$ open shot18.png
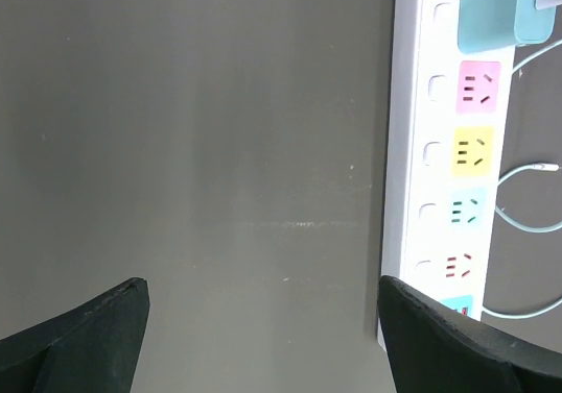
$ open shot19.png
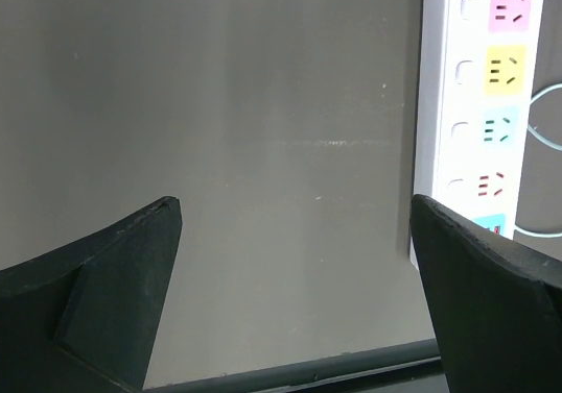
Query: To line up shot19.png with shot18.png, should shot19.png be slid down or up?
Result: down
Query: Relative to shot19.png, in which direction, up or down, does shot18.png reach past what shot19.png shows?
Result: up
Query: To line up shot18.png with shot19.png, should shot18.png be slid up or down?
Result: up
